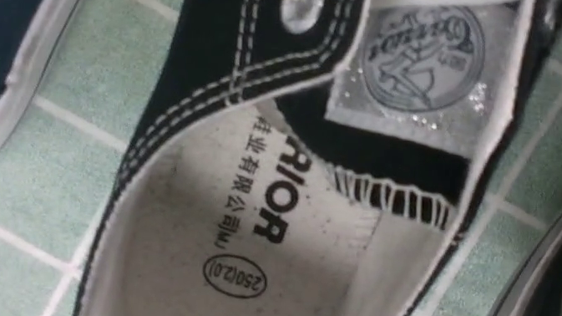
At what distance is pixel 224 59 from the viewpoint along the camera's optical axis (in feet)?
0.463

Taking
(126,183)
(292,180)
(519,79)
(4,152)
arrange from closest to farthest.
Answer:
(519,79)
(126,183)
(292,180)
(4,152)

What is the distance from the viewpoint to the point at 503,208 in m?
0.209

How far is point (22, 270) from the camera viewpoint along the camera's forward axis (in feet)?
0.764

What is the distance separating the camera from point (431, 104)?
12.8 centimetres

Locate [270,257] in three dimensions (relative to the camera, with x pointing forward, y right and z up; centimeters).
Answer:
(20.6, -0.3, -2.7)

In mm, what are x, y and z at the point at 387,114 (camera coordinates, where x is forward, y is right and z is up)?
(131, 19, 8)

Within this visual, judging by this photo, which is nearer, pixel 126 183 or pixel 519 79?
pixel 519 79

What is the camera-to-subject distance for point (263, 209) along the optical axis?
0.204 meters

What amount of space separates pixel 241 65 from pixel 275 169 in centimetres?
6.7

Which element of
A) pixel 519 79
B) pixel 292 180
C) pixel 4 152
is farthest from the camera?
pixel 4 152

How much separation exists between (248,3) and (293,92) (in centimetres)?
2.0

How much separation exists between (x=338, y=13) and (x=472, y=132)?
30 mm

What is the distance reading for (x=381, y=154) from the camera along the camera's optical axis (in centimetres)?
13.2

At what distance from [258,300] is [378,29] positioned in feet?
0.329

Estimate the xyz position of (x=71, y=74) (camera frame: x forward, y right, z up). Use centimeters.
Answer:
(22.0, -6.0, 2.4)

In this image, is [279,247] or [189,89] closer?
[189,89]

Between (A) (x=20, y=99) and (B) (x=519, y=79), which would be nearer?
(B) (x=519, y=79)

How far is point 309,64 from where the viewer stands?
128 mm

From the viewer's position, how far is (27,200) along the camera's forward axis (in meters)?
0.229

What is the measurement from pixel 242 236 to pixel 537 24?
0.109 metres

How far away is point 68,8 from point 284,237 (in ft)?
0.276

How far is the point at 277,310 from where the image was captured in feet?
0.681
